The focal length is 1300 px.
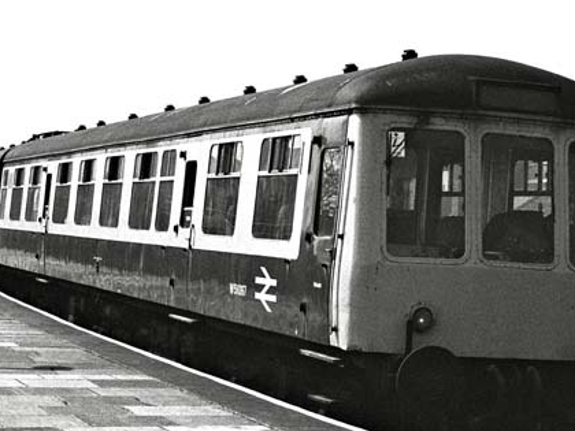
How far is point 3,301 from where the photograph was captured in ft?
76.0

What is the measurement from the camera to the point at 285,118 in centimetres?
1172

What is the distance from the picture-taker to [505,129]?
10279 millimetres

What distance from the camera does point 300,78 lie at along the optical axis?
13.3m

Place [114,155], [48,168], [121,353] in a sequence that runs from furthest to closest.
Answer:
[48,168]
[114,155]
[121,353]

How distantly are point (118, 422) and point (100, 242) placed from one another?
8.26 metres

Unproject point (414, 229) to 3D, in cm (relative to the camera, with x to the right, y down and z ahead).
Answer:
(98, 11, 1004)

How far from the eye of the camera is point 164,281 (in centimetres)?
1482

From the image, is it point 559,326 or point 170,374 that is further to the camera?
point 170,374

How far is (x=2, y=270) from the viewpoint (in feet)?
93.7

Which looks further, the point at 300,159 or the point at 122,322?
the point at 122,322

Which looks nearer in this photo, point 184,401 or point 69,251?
point 184,401

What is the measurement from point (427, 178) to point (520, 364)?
1.67 metres

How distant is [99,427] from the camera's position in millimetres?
9628

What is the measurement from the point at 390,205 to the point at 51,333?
28.4 ft

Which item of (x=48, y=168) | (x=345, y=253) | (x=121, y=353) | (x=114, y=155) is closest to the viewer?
(x=345, y=253)

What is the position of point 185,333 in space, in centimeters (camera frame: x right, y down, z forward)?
(-122, 141, 1559)

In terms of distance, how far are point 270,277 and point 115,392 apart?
173 centimetres

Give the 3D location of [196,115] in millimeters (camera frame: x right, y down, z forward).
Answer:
(-1027, -1130, 14768)

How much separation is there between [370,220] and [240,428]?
186 centimetres

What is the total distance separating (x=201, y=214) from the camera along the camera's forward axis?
13.7 metres

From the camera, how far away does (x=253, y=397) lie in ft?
37.8

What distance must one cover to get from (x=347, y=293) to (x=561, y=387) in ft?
6.50
